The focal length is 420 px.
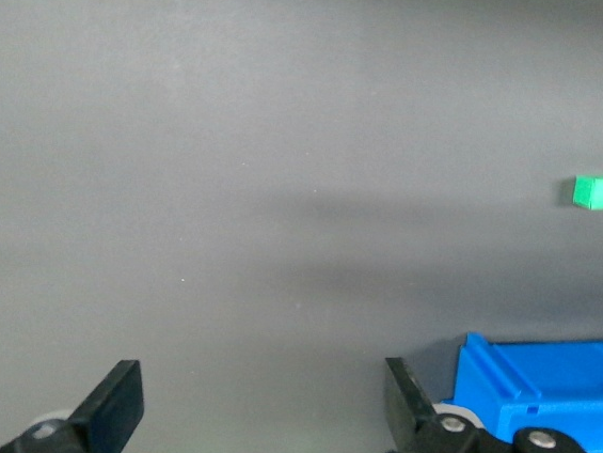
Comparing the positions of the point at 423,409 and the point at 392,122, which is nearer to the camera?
the point at 423,409

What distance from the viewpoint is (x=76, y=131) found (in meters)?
0.49

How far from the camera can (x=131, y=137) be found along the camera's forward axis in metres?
0.49

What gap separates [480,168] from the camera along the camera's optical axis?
52.8 cm

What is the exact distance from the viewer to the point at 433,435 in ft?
0.34

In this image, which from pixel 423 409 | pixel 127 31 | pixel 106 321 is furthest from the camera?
pixel 106 321

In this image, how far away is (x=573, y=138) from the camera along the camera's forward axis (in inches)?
20.59

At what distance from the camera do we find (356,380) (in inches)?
23.98

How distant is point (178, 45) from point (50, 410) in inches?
21.63

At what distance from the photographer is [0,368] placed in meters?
0.57

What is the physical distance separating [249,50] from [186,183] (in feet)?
0.57

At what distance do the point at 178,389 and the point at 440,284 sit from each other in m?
0.40

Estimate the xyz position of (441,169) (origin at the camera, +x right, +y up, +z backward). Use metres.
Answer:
(0.176, 0.072, -0.525)

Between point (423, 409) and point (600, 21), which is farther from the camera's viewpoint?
point (600, 21)

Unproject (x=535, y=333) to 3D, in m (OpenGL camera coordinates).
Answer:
(0.338, -0.155, -0.602)

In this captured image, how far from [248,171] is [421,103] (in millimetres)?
225

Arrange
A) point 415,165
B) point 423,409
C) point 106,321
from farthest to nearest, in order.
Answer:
point 106,321, point 415,165, point 423,409

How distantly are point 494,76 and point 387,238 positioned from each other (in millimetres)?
232

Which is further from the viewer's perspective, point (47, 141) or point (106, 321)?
point (106, 321)

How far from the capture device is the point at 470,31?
48.0 cm

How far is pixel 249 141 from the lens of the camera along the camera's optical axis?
0.50 meters

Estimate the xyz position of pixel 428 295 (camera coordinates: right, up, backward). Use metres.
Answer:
(0.175, -0.095, -0.575)

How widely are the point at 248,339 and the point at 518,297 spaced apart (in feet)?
1.26
